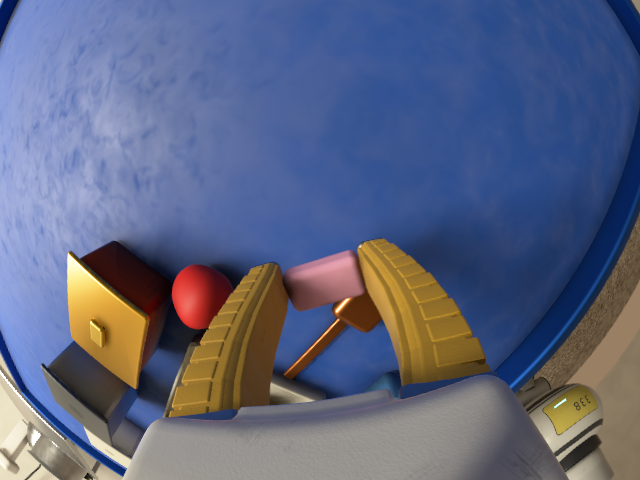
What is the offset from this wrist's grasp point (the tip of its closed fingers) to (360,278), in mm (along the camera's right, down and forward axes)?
(23, 2, -12)

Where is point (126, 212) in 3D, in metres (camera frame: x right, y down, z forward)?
(-0.207, -0.029, 0.224)

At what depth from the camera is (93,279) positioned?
0.170 m

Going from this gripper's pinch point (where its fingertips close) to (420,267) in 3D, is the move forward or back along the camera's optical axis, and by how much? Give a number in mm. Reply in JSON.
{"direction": "back", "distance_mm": 57}

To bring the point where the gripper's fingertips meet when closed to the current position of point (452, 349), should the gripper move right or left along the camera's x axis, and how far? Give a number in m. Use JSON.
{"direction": "right", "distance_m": 0.035}

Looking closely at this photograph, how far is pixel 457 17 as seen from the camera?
0.154 metres

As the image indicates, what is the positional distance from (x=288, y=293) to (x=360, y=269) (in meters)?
0.047

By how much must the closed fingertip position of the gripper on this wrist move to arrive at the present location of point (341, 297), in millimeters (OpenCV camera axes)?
(12, 14, -8)

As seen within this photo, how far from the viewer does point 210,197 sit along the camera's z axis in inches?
8.59

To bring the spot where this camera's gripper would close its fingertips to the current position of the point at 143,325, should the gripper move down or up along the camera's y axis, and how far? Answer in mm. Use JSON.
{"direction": "down", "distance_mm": 53}

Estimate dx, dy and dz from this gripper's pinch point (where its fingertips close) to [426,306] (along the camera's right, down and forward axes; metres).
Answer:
(0.035, 0.001, -0.084)

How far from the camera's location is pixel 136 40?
0.538ft

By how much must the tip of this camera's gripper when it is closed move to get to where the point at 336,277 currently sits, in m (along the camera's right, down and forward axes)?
(0.008, 0.001, -0.012)

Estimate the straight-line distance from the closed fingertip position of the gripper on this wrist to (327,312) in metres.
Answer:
0.099

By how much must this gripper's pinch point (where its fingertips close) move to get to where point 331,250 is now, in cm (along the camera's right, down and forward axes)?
(0.9, -1.3, 6.4)

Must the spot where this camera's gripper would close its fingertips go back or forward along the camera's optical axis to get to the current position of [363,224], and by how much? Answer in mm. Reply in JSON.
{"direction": "forward", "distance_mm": 55}

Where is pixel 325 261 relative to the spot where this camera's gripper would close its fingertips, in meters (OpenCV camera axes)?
(0.002, -0.009, -0.008)

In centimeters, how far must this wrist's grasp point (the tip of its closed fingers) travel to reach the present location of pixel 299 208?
7.4

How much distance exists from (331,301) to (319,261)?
2.6 centimetres

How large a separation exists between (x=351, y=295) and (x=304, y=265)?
3.5cm
